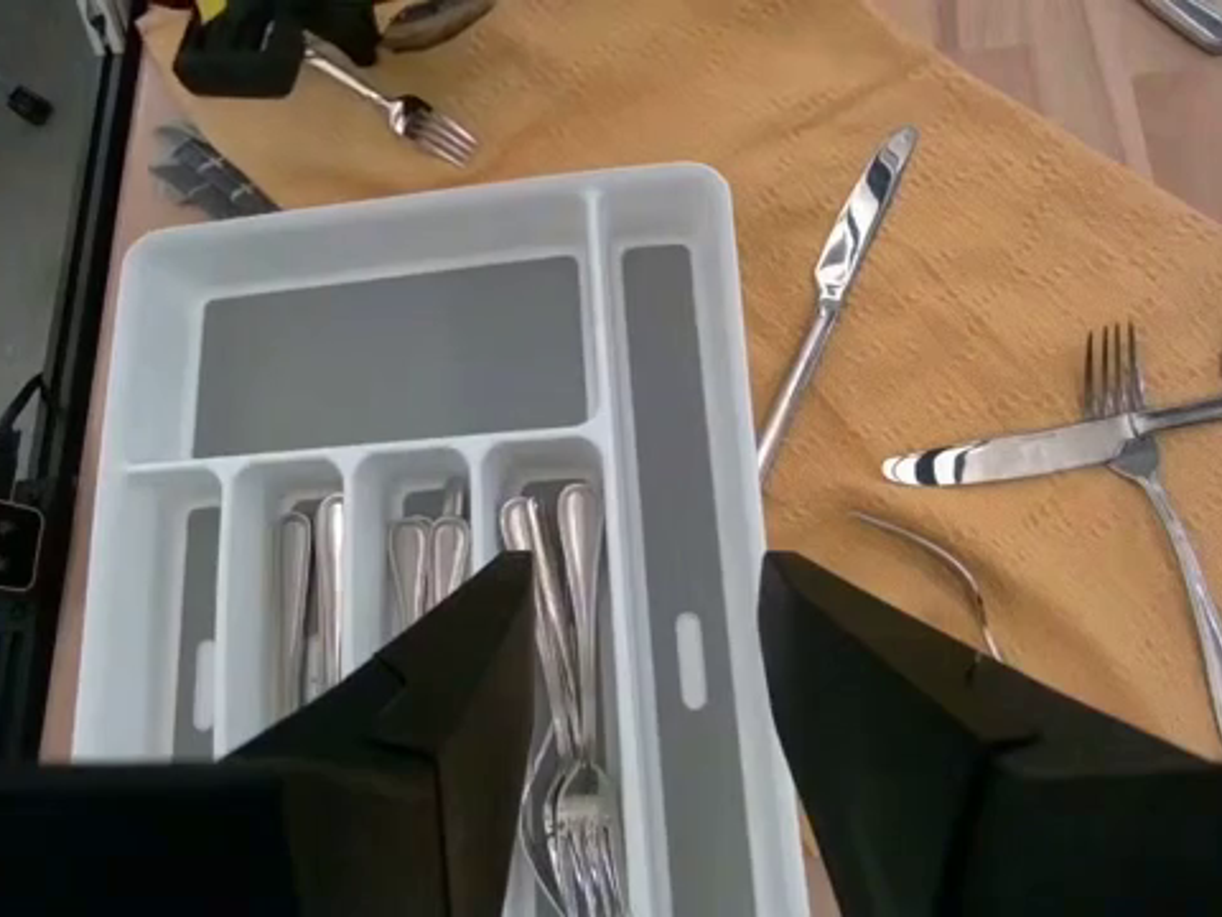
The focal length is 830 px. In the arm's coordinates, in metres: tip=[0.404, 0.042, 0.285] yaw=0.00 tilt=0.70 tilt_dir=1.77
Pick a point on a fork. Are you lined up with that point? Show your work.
Fork: at (1116, 393)
Where the gripper would land if it went straight down: (703, 695)
Offset right in the picture ≈ 0.195 m
Offset up in the picture ≈ 0.131 m
Picture right, in the arm's axes = (cos(yaw), sin(yaw)) = (cos(0.00), sin(0.00)) = (1.000, 0.000)
Picture up, in the arm's axes = (-sin(yaw), cos(yaw)) = (0.000, 1.000)
Move = offset right × picture right + offset up × picture up = 0.195 × (1.000, 0.000) + 0.131 × (0.000, 1.000) = (0.195, 0.131) m
Goal = tip + move = (0.404, 0.042) + (0.195, 0.131) = (0.599, 0.173) m
Length of the move = √(0.195² + 0.131²) = 0.235 m
Lined up (within 0.02 m)? 0.235 ≥ 0.02, so no
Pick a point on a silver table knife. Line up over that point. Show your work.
Silver table knife: at (866, 205)
Where the gripper would land if it went straight down: (703, 695)
Offset right in the picture ≈ 0.094 m
Offset up in the picture ≈ 0.238 m
Picture right, in the arm's axes = (cos(yaw), sin(yaw)) = (cos(0.00), sin(0.00)) = (1.000, 0.000)
Picture up, in the arm's axes = (-sin(yaw), cos(yaw)) = (0.000, 1.000)
Move = offset right × picture right + offset up × picture up = 0.094 × (1.000, 0.000) + 0.238 × (0.000, 1.000) = (0.094, 0.238) m
Goal = tip + move = (0.404, 0.042) + (0.094, 0.238) = (0.498, 0.280) m
Length of the move = √(0.094² + 0.238²) = 0.256 m
Already lined up (within 0.02 m)? 0.256 ≥ 0.02, so no
